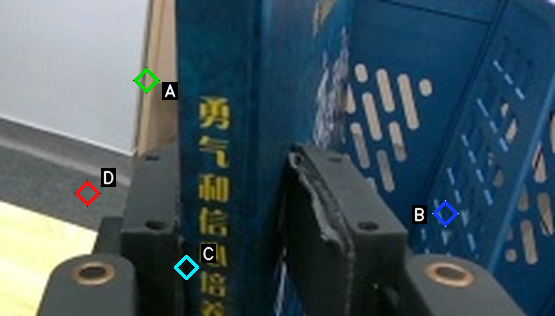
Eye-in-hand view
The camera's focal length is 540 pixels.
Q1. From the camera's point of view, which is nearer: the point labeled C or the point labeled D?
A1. the point labeled C

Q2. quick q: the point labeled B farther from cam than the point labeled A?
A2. no

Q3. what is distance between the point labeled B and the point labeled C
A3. roughly 20.5cm

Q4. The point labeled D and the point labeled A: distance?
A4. roughly 38.5cm

